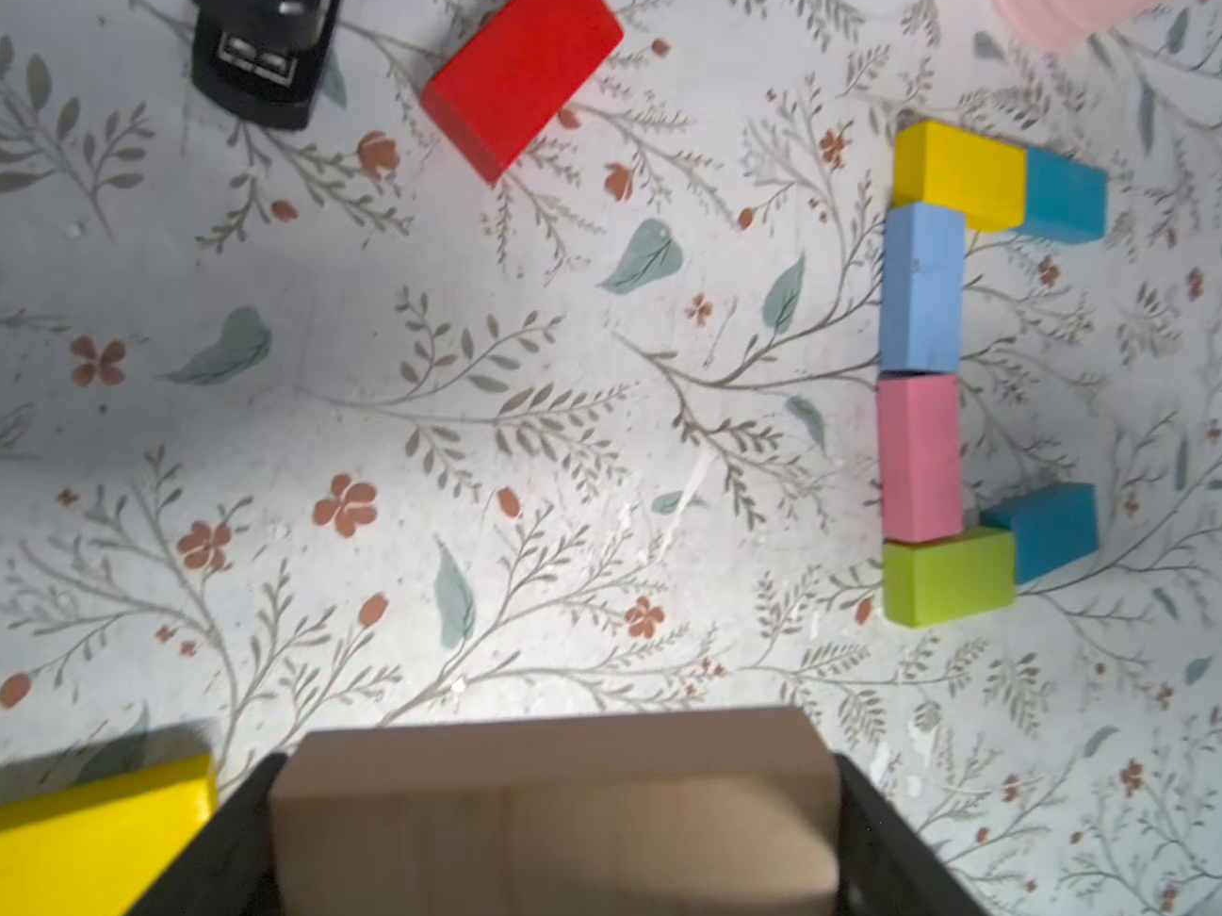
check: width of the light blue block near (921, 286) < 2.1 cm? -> No.
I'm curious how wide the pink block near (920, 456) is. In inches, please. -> 1.3 in.
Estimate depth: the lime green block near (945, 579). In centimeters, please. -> 25.1 cm.
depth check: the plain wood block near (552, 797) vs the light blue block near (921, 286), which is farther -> The light blue block.
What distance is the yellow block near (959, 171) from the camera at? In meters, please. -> 0.250 m.
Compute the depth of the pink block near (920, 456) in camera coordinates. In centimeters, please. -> 24.4 cm.
